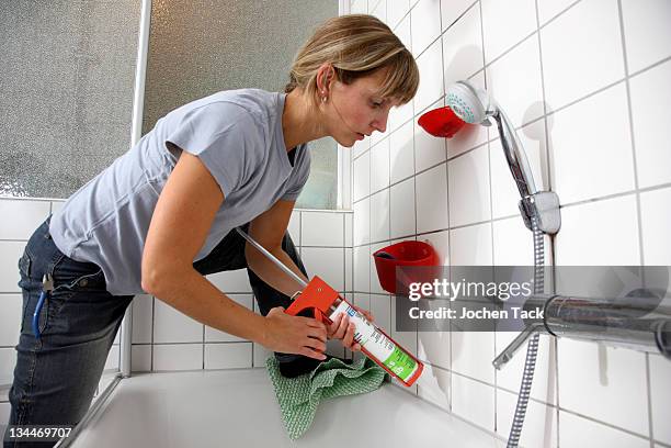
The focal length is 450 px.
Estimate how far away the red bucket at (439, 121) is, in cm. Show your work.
Endpoints: (427, 111), (453, 136)
Actual size: about 7.1 cm
Size in pixels = sqrt((453 - 427)^2 + (136 - 111)^2) = 36 px
Depth = focal length * actual size / size in pixels = 450 * 7.1 / 36 = 88.8 cm
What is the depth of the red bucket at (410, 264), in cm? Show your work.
Endpoints: (377, 276), (439, 255)
Actual size: about 14.9 cm
Size in pixels = sqrt((439 - 377)^2 + (276 - 255)^2) = 65 px
Depth = focal length * actual size / size in pixels = 450 * 14.9 / 65 = 103.2 cm
